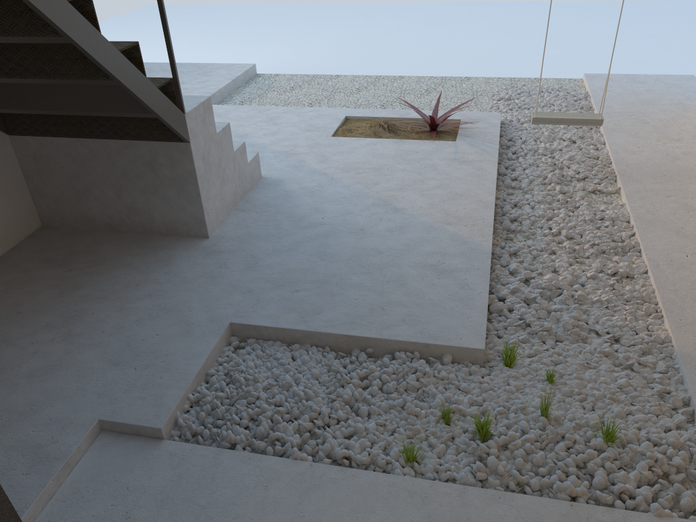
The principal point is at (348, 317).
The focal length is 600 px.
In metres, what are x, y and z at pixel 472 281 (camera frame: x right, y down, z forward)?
(0.64, -0.19, 3.07)

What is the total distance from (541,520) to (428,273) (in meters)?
1.49

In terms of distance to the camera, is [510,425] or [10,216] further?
[10,216]

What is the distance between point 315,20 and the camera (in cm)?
1346

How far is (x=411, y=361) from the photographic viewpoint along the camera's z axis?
8.89 feet

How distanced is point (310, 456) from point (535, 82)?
552 cm

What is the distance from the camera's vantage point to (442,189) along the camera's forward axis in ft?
13.1

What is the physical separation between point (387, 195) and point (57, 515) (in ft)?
8.91

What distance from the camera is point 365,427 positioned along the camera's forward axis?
2383 mm

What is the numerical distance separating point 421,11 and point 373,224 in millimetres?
12260

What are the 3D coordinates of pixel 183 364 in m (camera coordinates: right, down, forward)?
(-0.72, 0.21, 2.62)

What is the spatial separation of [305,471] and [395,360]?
0.73 metres

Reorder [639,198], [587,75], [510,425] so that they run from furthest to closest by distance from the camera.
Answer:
[587,75], [639,198], [510,425]

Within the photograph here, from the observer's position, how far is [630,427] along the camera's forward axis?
91.7 inches

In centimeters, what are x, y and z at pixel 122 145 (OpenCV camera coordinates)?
(-126, -96, 334)

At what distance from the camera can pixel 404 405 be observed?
249 centimetres

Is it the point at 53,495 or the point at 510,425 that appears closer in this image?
the point at 53,495

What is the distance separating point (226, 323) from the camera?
9.38 feet

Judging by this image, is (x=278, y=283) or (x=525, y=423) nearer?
(x=525, y=423)

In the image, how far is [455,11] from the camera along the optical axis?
13.6m

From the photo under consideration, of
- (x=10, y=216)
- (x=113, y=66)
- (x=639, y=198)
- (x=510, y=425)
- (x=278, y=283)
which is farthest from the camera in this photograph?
(x=639, y=198)

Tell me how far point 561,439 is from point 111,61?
7.80ft

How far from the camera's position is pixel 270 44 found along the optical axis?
11.6 m
